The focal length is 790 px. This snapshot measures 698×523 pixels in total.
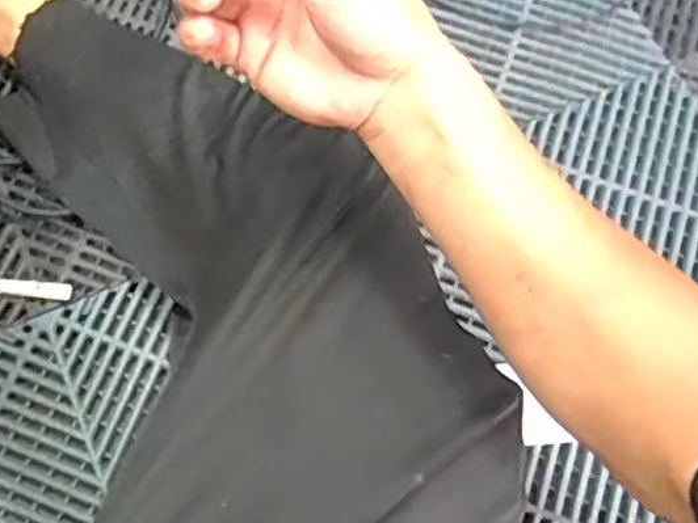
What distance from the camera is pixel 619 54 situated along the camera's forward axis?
0.737m

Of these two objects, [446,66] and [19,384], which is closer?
[446,66]

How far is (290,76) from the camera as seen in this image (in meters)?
0.366

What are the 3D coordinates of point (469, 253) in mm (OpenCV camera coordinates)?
(56, -4, 380)

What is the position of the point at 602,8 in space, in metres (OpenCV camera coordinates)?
(0.233, -0.235, 0.750)

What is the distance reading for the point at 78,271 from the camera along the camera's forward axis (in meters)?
0.628

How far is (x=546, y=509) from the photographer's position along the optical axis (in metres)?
0.607

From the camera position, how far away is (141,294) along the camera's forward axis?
625 mm

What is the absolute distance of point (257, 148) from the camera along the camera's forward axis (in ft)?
1.645

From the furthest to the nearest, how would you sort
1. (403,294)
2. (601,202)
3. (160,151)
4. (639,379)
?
(601,202)
(160,151)
(403,294)
(639,379)

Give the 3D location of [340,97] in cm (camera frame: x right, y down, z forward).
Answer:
(-0.5, -7.6, 36.3)

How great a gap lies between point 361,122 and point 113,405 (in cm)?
34.7

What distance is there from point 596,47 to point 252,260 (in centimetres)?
43.4

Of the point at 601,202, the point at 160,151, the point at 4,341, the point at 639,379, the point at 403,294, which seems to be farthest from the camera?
the point at 601,202

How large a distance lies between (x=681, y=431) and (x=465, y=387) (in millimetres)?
133

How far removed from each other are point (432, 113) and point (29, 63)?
16.07 inches

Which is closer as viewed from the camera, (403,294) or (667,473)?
(667,473)

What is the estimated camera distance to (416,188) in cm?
37.8

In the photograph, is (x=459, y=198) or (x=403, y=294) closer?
(x=459, y=198)

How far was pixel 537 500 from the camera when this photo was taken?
1.999 feet

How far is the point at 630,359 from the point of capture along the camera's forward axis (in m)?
0.358

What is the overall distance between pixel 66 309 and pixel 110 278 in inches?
1.70

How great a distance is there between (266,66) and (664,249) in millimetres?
440
